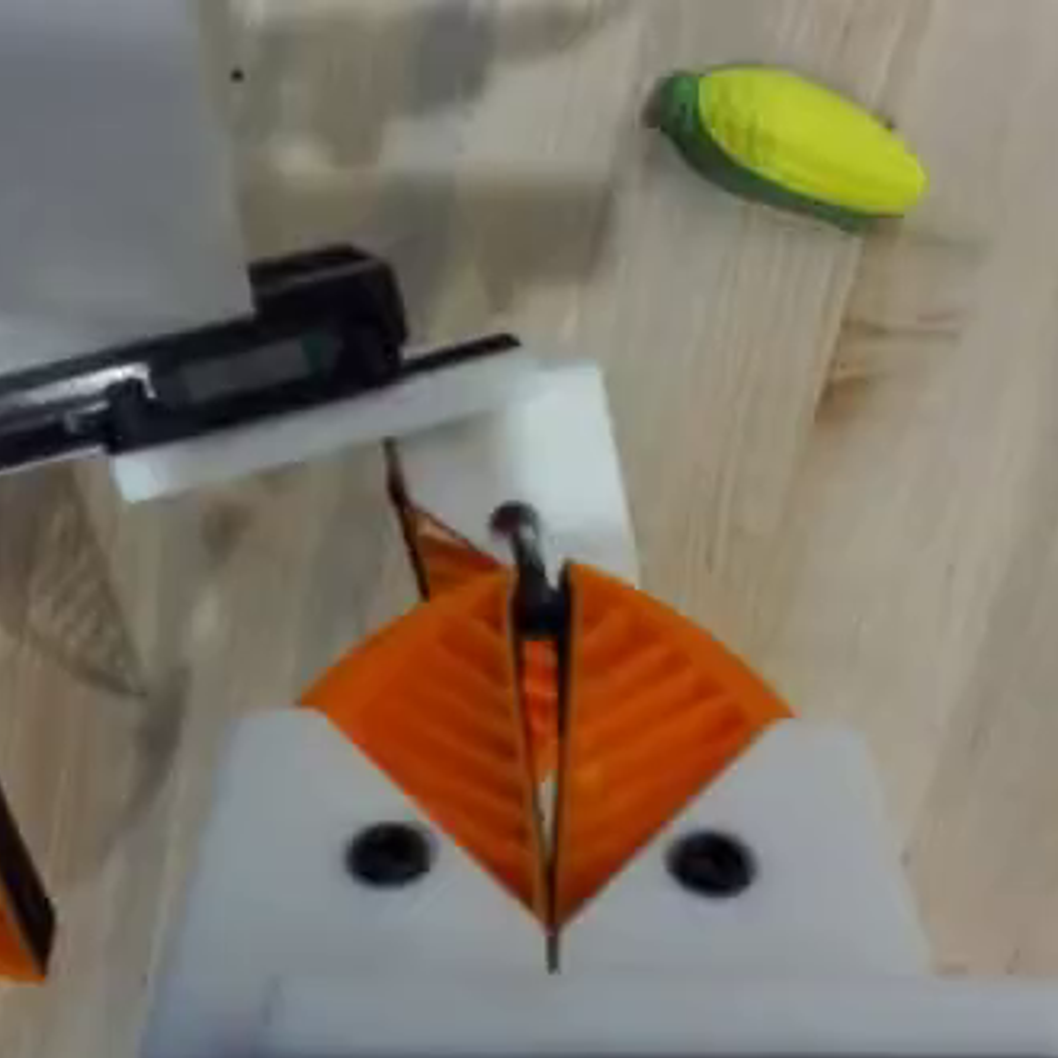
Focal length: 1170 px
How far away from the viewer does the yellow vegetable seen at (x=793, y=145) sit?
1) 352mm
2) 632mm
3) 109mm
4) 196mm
1)
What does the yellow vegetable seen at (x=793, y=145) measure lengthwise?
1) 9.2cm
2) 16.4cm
1)
